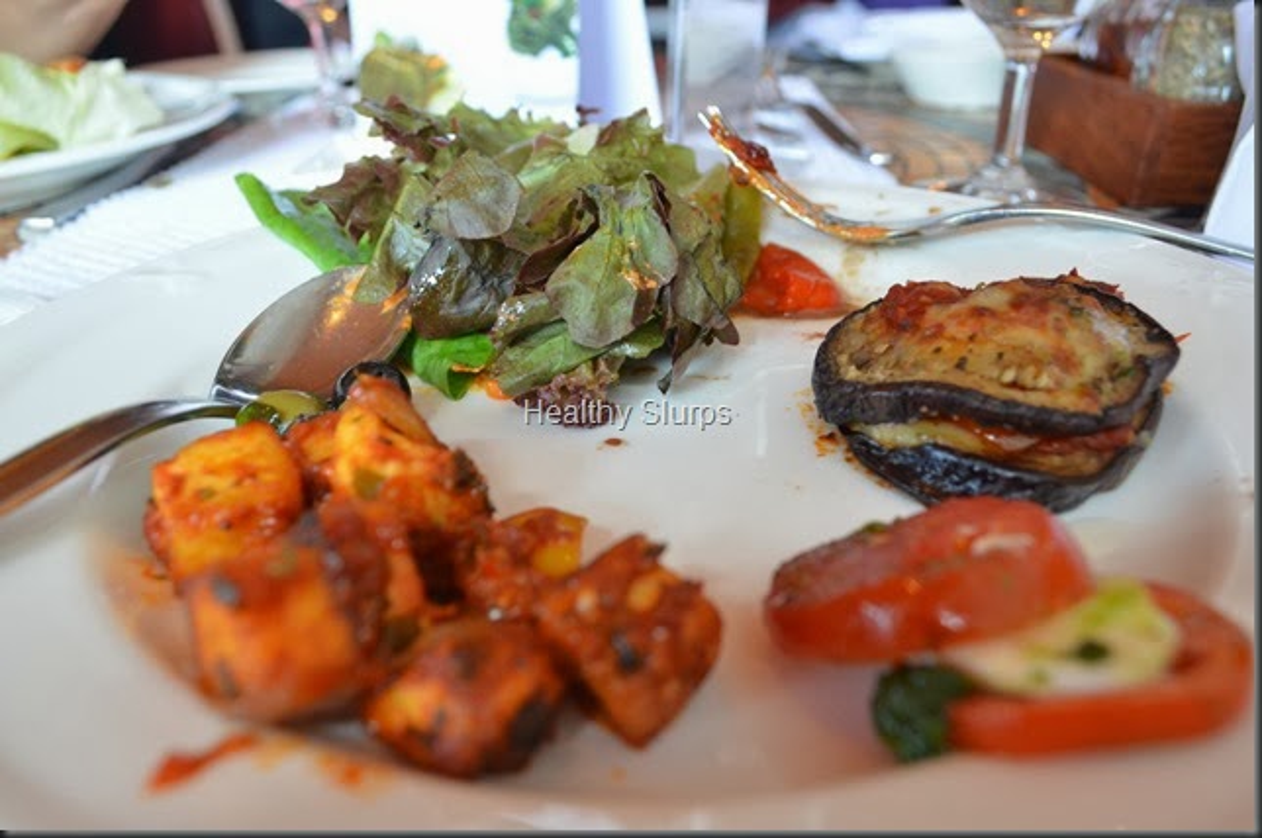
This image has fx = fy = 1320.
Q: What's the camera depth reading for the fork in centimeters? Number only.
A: 40.1
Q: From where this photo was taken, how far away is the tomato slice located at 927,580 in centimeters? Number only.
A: 23.2
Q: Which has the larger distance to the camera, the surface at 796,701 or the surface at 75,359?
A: surface at 75,359
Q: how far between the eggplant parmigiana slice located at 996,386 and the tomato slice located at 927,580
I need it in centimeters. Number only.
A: 7.7
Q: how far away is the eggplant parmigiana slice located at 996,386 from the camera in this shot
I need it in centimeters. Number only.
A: 29.4
